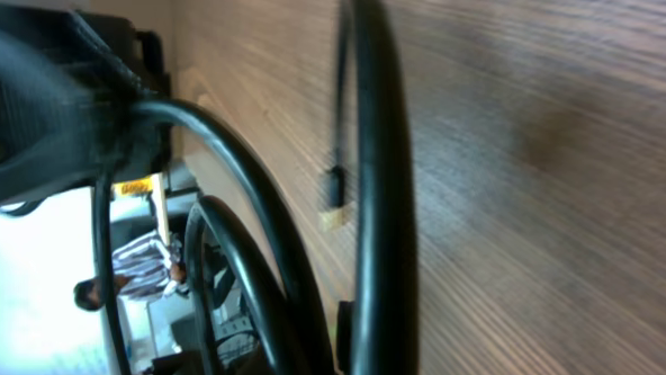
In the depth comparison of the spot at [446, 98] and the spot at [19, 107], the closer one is the spot at [19, 107].
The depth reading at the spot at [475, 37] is 176 millimetres.
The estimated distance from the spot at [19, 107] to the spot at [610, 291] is 220 millimetres.
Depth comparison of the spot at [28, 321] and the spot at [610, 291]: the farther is the spot at [28, 321].
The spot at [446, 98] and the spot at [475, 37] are 33 millimetres apart.
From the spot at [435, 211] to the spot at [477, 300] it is 55 millimetres.
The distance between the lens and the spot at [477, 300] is 208 millimetres.
